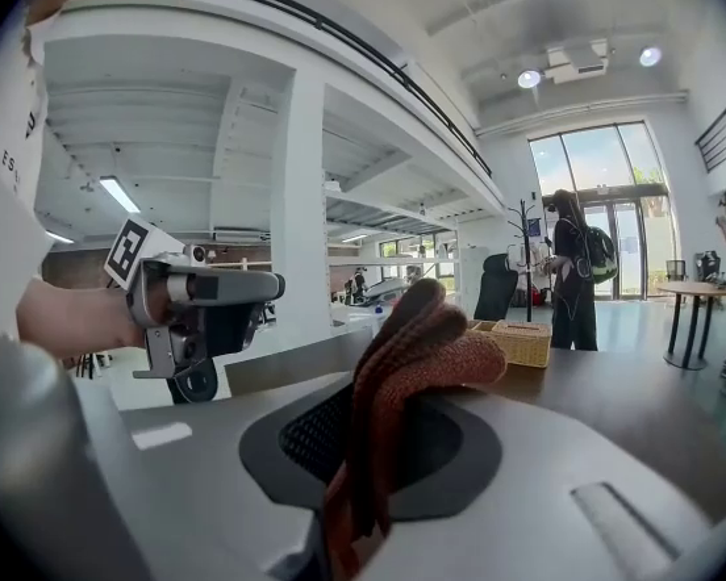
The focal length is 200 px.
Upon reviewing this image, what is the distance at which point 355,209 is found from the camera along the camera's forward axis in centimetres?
157.5

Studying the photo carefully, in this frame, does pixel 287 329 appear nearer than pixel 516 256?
Yes

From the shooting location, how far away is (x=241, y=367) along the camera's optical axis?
2.062ft

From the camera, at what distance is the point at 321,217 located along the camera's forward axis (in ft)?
3.37

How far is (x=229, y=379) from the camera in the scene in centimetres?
55.4

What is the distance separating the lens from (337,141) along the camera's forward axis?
199.0 cm

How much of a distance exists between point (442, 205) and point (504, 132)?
293.4 centimetres

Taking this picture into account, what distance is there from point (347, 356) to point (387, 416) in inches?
25.99

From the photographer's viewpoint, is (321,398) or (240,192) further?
(240,192)

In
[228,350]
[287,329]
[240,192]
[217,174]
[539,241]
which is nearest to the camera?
[228,350]

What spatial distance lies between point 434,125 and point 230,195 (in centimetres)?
331.2

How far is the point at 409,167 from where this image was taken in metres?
2.63

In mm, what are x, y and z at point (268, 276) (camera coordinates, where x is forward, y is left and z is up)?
(174, 86, 12)

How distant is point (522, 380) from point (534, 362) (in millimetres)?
95

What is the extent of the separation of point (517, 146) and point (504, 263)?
4834 millimetres

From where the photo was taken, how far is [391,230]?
2371mm

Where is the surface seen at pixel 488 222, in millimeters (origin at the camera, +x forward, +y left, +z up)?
(4364, -3243, 1731)

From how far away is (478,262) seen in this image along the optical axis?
438.3cm

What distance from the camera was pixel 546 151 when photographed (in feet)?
9.86

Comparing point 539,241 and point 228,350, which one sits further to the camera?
point 539,241

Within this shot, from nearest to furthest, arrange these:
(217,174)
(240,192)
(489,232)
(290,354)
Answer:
(290,354), (217,174), (240,192), (489,232)

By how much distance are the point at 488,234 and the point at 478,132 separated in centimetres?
282.6

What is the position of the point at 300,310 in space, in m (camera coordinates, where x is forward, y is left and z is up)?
(0.984, 0.315, -0.104)
